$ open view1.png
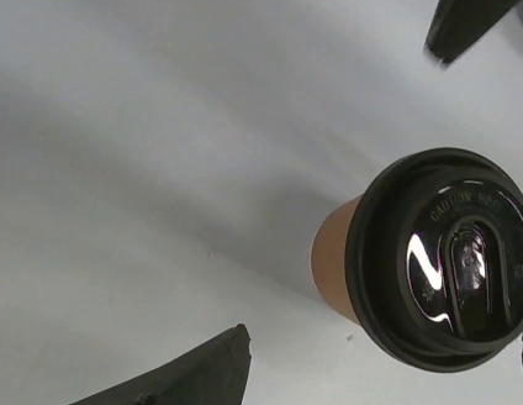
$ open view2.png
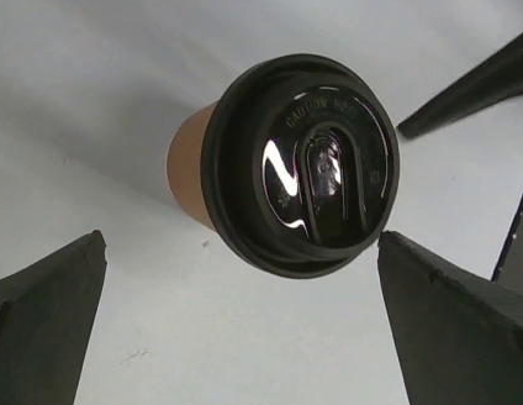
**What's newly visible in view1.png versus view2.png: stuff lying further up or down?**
up

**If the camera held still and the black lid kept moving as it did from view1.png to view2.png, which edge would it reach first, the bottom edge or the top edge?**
the top edge

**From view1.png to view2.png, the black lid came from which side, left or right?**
right

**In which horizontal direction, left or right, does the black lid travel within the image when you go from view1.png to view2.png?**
left

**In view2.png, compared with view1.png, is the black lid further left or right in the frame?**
left

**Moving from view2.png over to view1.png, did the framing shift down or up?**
up

